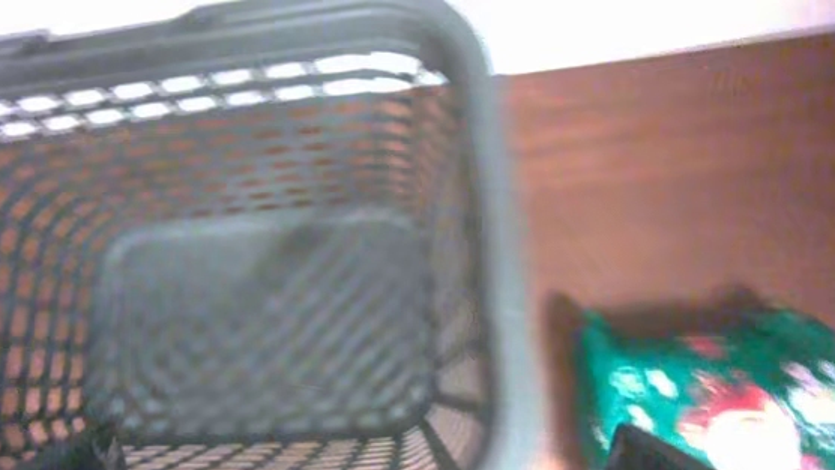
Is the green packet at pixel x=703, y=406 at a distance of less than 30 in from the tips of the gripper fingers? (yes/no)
yes
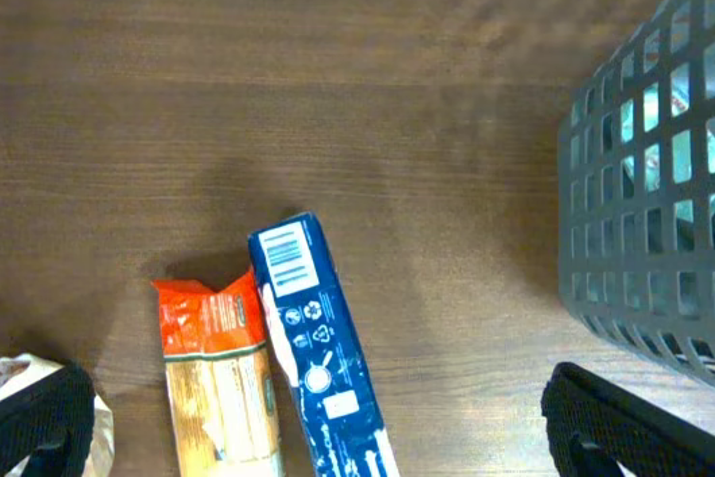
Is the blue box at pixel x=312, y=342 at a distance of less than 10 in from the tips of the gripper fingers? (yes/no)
yes
